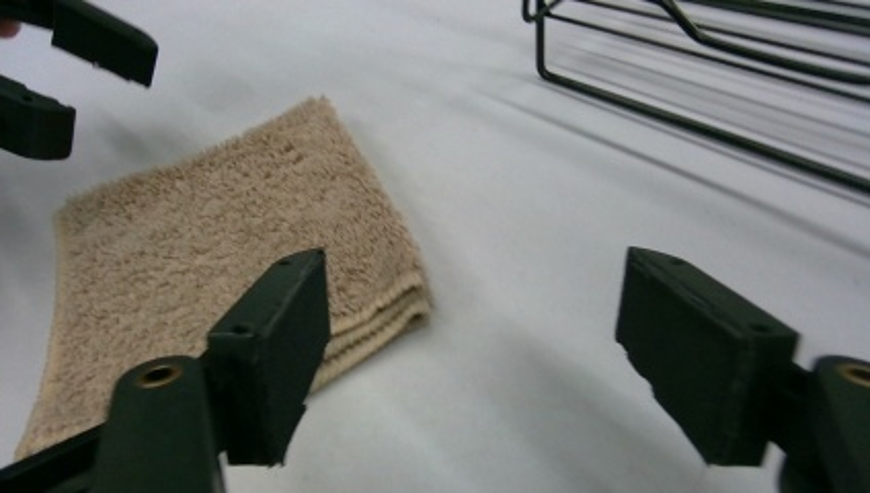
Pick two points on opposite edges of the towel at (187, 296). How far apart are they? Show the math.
True size: about 12.7 cm
Opposite edges: (48, 355), (399, 209)
Apparent size = sqrt((399 - 48)^2 + (355 - 209)^2) = 380 px
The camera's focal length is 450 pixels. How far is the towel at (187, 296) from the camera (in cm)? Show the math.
Depth = focal length * true size / apparent size = 450 * 12.7 / 380 = 15.0 cm
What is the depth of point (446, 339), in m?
0.148
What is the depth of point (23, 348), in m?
0.174
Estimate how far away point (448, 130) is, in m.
0.213
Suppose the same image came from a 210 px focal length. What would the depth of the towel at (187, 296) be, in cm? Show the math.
Depth = focal length * true size / apparent size = 210 * 12.7 / 380 = 7.0 cm
